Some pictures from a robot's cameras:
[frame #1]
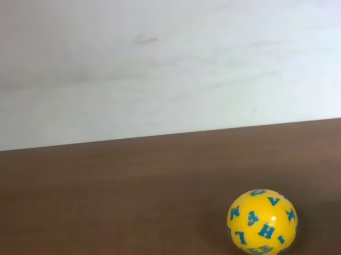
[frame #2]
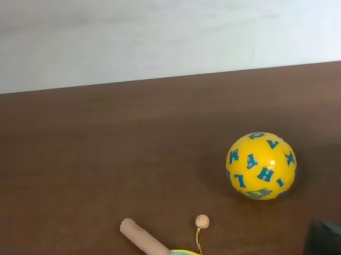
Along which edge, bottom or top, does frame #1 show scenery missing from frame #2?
top
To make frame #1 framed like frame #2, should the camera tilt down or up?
down
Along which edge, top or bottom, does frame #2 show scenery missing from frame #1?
bottom
